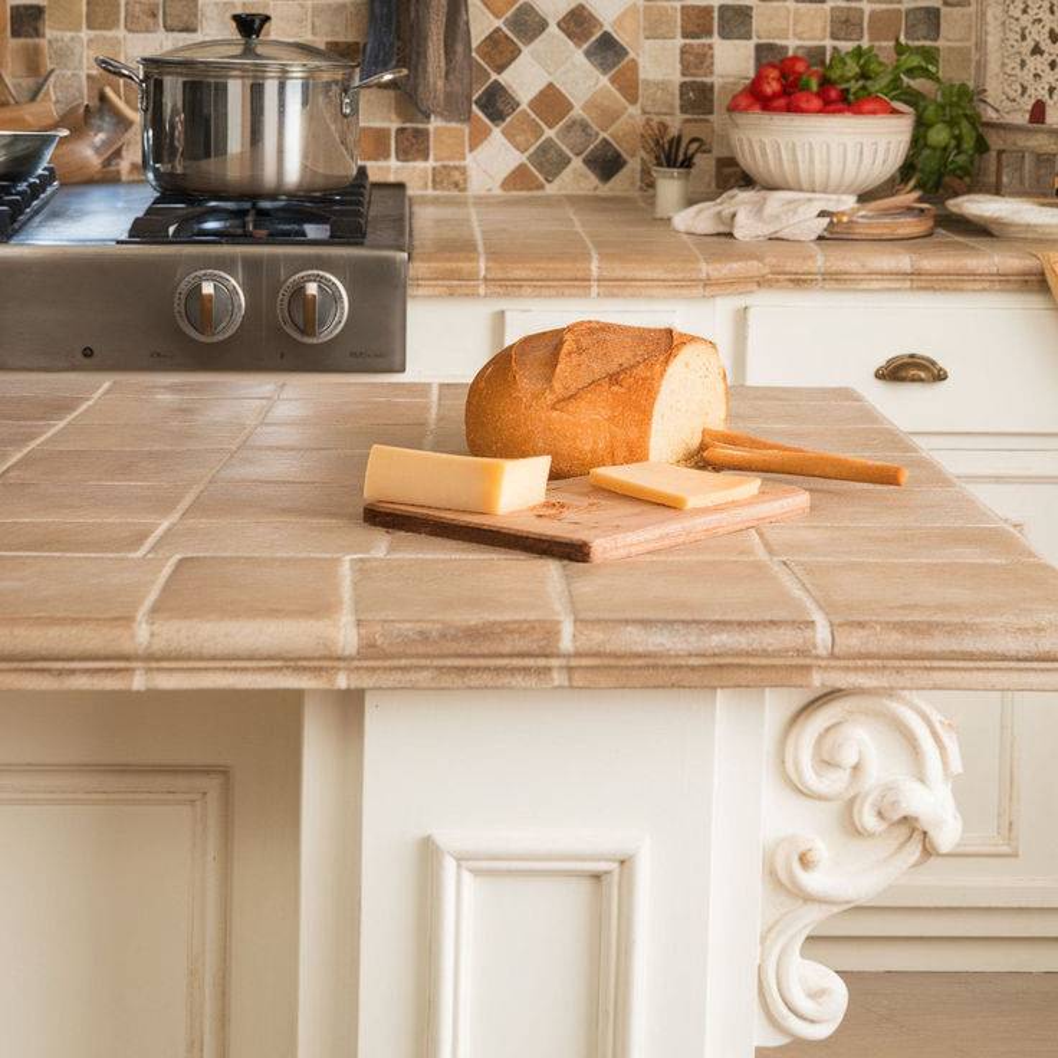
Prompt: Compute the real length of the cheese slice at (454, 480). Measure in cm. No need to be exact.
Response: Around 13 centimetres

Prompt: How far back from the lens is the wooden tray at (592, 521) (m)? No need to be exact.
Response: Around 1.85 metres

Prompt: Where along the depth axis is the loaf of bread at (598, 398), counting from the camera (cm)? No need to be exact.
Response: Around 197 centimetres

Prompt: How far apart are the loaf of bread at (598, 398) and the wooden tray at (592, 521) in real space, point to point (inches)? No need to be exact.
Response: Around 6 inches

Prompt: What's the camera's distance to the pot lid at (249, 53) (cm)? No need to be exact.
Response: Around 312 centimetres

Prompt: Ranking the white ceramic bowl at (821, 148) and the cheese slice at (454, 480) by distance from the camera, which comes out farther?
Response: The white ceramic bowl

